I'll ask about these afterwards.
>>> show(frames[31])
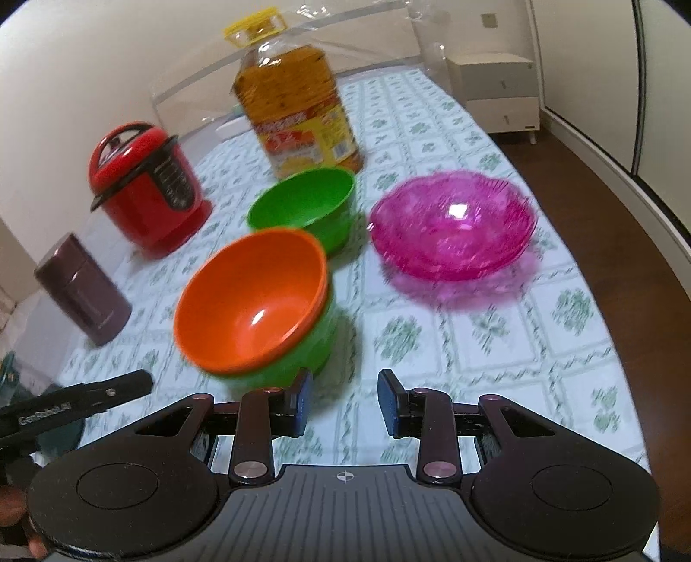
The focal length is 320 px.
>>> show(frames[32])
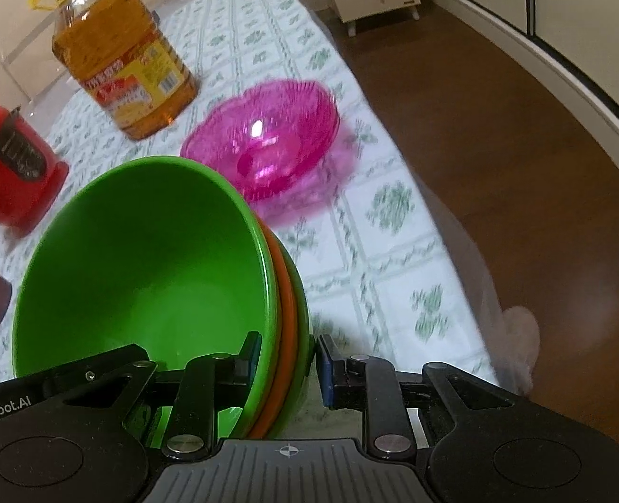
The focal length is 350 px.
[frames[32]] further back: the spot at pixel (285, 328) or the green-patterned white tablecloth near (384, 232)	green-patterned white tablecloth near (384, 232)
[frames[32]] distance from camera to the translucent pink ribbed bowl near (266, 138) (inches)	15.7
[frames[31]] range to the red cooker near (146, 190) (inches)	20.0
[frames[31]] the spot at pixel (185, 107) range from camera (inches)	61.4
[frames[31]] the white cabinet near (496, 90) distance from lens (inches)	47.2
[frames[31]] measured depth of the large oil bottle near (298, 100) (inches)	17.4
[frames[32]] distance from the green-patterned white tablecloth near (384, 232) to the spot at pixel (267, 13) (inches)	25.5
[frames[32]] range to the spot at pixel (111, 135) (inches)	24.4
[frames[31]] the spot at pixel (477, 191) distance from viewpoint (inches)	14.2
